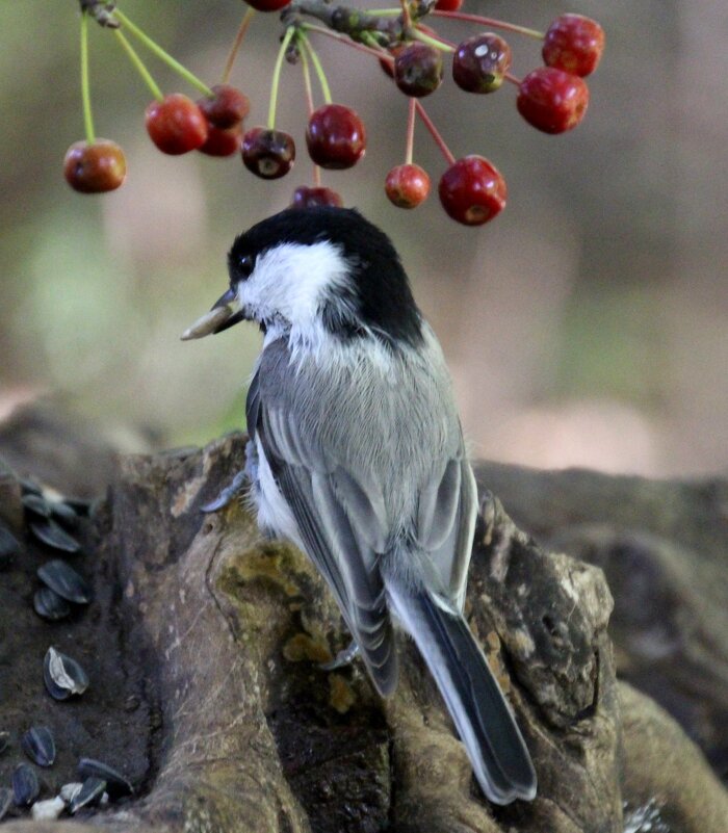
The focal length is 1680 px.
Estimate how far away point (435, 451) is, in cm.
30.2
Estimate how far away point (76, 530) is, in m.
0.338
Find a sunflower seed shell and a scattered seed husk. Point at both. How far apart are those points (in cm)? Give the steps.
Sunflower seed shell: pixel (66, 581), depth ≈ 31.7 cm
Scattered seed husk: pixel (107, 776), depth ≈ 27.5 cm
Difference across the image ≈ 3.1 cm
Depth difference = 31.7 − 27.5 = 4.2 cm
Straight-line distance = √(difference across the image² + depth difference²) = √(3.1² + 4.2²) = 5.2 cm
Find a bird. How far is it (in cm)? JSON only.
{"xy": [365, 460], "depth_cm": 29.6}
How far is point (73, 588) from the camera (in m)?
0.317
